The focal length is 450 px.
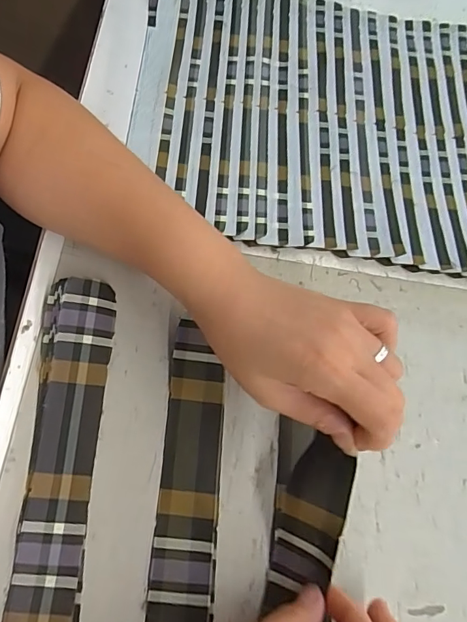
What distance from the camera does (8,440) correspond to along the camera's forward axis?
278 millimetres

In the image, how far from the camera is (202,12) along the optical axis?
38.1cm

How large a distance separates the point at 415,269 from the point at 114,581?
28.9cm

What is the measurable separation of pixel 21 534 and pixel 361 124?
1.278 feet

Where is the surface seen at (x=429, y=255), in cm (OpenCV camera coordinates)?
(14.6, -4.5, 35.2)

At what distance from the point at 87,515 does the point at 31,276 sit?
157mm

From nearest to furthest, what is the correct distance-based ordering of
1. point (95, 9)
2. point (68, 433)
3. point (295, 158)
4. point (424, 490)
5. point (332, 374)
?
point (332, 374)
point (68, 433)
point (424, 490)
point (295, 158)
point (95, 9)

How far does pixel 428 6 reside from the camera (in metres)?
0.44

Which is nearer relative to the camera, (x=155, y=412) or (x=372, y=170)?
(x=155, y=412)

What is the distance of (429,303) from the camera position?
0.36m

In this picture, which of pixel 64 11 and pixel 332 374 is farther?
pixel 64 11

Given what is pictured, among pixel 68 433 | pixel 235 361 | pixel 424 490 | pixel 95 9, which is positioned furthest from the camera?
pixel 95 9

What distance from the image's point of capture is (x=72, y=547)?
27.3cm

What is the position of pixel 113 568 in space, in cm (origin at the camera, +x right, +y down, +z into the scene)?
(-7.2, 14.7, 27.7)

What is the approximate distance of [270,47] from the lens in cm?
38.2

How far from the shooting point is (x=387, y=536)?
1.023 feet

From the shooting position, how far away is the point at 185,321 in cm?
30.5

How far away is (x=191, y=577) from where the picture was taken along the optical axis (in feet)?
0.93

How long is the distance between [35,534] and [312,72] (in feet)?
1.33

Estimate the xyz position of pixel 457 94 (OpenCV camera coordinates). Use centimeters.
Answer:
(19.8, -19.6, 40.1)

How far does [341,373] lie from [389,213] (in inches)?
7.45

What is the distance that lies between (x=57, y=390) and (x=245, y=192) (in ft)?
0.66

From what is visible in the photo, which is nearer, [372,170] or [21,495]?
[21,495]
